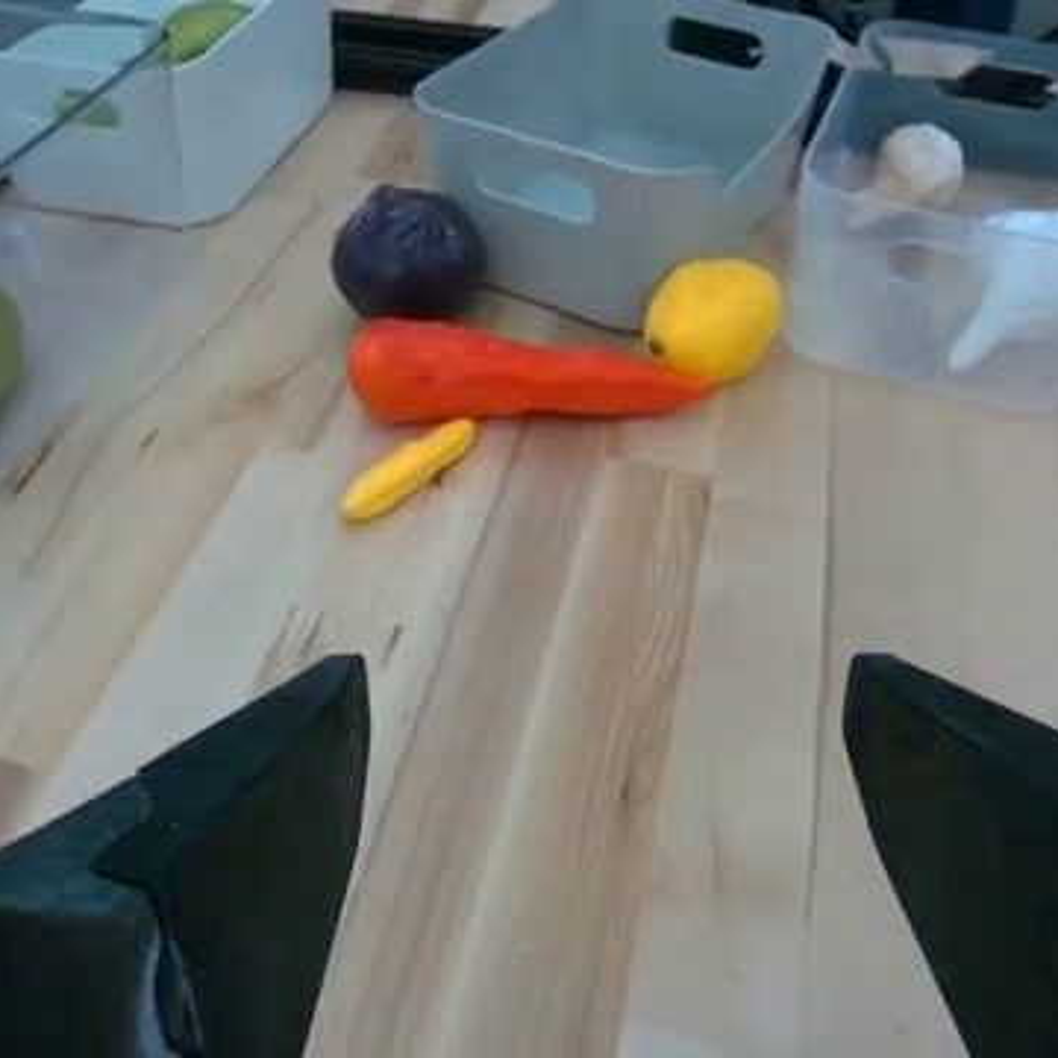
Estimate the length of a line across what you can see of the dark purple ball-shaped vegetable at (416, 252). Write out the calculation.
Physical size ≈ 6.3 cm
Endpoints: (333, 249), (483, 256)
Size in pixels = √((483 − 333)² + (256 − 249)²) = 150 px
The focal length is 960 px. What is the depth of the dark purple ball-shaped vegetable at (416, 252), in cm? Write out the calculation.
Depth = focal length × physical size / size in pixels = 960 × 6.3 / 150 = 40.3 cm
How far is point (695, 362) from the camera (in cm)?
38.5
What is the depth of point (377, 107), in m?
0.584
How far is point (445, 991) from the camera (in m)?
0.242
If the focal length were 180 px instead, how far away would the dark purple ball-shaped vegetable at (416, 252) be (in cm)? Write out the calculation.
Depth = focal length × physical size / size in pixels = 180 × 6.3 / 150 = 7.6 cm
